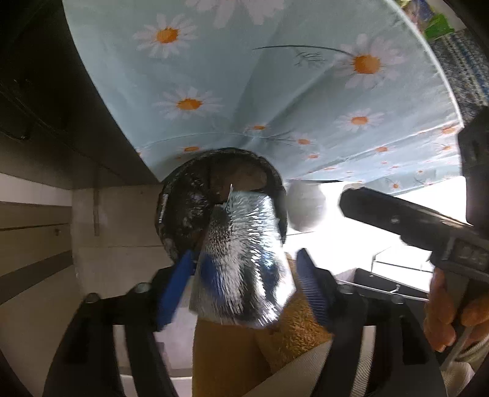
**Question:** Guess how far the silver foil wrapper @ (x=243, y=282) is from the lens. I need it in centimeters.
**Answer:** Maybe 9.5 centimeters.

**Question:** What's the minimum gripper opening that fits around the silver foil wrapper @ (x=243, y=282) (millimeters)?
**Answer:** 55 millimeters wide.

